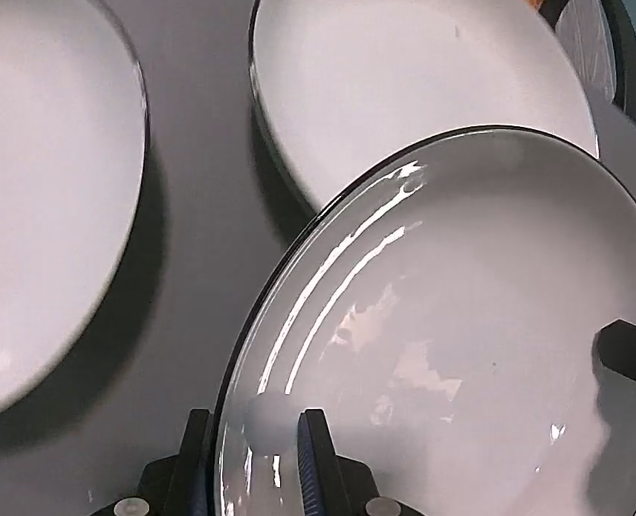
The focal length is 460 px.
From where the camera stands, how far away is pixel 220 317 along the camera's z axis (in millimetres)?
156

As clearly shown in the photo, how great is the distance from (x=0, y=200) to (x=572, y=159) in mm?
182

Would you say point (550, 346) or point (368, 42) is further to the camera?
point (368, 42)

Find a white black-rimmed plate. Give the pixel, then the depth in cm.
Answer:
[465, 339], 13.0 cm

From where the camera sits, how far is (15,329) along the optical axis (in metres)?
0.119

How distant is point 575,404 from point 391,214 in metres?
0.101

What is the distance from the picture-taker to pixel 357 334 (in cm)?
12.2

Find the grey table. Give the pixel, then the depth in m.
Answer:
(198,27), 0.168 m

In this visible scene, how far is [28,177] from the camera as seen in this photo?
131mm

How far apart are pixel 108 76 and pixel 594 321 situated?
179 mm

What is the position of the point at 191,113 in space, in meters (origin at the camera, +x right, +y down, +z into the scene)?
(-0.046, -0.056, 0.162)

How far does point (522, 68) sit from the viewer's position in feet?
0.653

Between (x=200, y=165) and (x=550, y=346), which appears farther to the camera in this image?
(x=200, y=165)

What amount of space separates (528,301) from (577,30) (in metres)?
1.025

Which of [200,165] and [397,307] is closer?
[397,307]

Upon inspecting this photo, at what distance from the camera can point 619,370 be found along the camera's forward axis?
0.132 metres

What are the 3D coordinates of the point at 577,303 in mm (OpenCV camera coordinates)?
(90, 13, 139)

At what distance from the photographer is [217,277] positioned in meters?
0.157

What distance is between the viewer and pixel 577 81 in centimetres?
19.0
